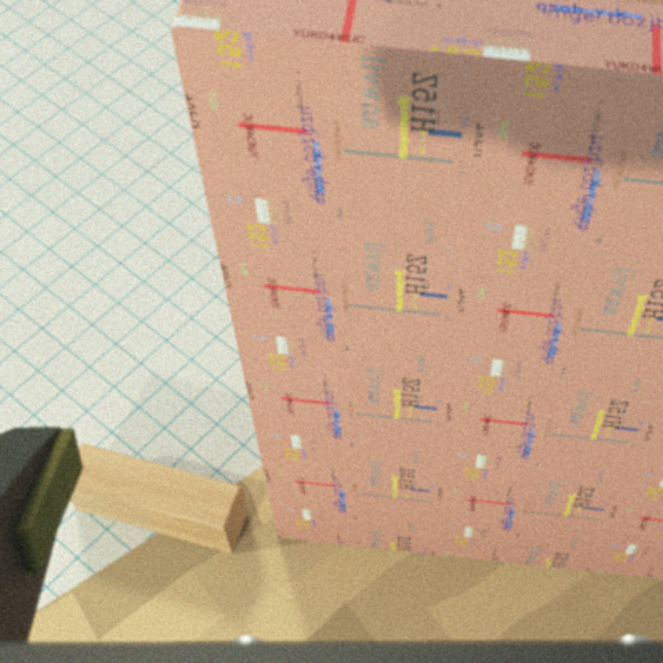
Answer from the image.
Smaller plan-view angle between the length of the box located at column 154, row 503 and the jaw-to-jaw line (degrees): 15°
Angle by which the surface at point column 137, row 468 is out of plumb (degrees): 90°
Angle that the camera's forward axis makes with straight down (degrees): 32°
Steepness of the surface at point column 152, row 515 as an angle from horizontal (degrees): 89°
